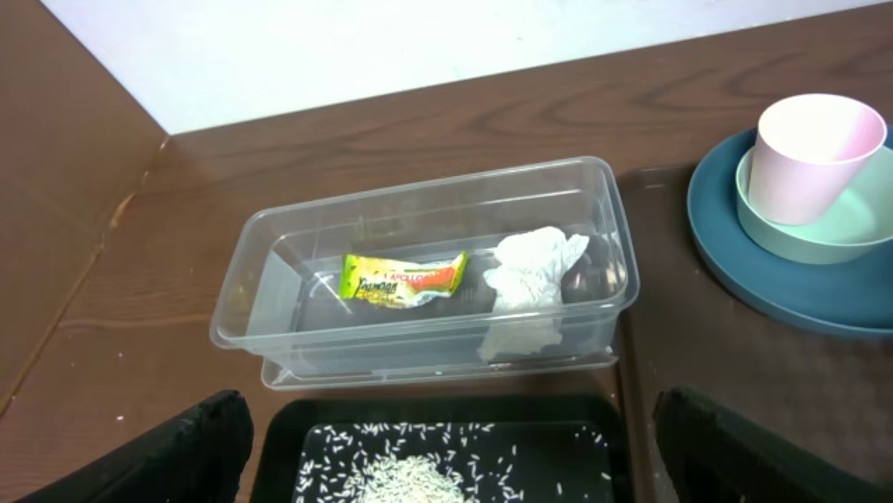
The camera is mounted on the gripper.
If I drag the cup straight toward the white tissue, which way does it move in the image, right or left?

left

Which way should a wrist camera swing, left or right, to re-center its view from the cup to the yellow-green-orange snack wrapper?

left

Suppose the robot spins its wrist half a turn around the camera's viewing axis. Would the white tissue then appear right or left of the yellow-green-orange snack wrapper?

left

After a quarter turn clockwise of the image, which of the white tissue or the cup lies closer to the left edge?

the white tissue

